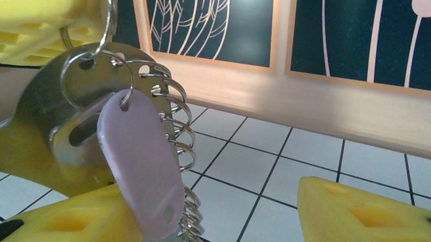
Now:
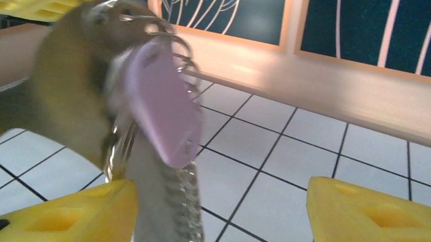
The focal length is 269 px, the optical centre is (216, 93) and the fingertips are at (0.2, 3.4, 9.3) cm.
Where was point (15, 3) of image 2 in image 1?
[4, 52]
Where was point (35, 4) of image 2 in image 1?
[24, 51]
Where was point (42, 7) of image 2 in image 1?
[31, 53]
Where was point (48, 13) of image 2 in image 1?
[38, 58]
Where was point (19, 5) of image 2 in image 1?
[8, 53]
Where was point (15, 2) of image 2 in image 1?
[4, 51]
